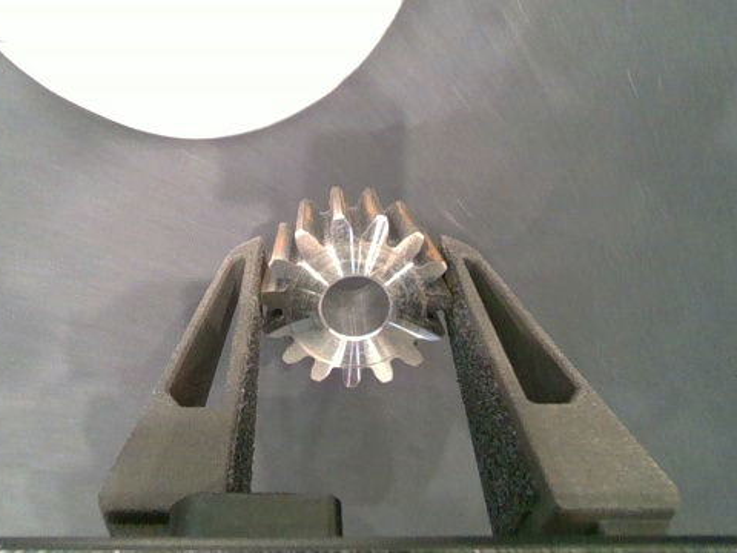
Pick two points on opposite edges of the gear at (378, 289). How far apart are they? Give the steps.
True span ≈ 3.9 cm
Edges: (267, 275), (448, 299)
Apparent span = √((448 − 267)² + (299 − 275)²) = 183 px
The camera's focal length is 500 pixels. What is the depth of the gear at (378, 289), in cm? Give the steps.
Depth = focal length × true span ÷ apparent span = 500 × 3.9 ÷ 183 = 10.7 cm
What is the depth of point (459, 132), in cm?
15.3
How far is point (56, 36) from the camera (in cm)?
14.1
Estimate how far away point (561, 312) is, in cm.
16.6
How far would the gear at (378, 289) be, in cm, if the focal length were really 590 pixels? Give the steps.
Depth = focal length × true span ÷ apparent span = 590 × 3.9 ÷ 183 = 12.6 cm
